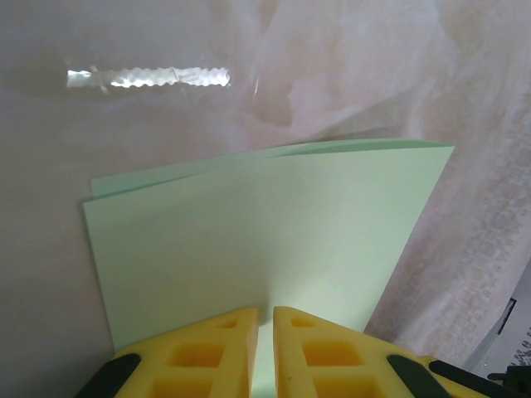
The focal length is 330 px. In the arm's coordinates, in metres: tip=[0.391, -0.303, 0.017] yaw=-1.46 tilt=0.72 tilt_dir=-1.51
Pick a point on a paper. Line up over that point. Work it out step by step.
Paper: pixel (307, 232)
Where the gripper would land: (258, 317)
Gap right in the image ~ 0.017 m
Gap up in the image ~ 0.023 m
Image right, in the arm's axes = (cos(yaw), sin(yaw)) = (cos(-1.46), sin(-1.46)) = (0.111, -0.994)
Image up, in the arm's axes = (-sin(yaw), cos(yaw)) = (0.994, 0.111)
Move = gap right * image right + gap up * image up = 0.017 * (0.111, -0.994) + 0.023 * (0.994, 0.111) = (0.025, -0.014) m
Goal = tip + move = (0.391, -0.303) + (0.025, -0.014) = (0.416, -0.317) m
Distance to move = sqrt(0.025**2 + (-0.014)**2) = 0.029 m
Lined up before moving (within 0.02 m)? 0.029 >= 0.02, so no
